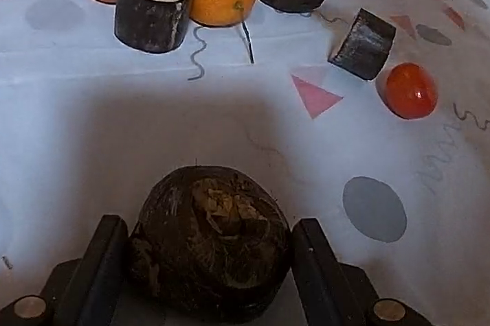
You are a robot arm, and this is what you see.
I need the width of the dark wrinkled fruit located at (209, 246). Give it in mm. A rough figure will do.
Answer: approximately 43 millimetres
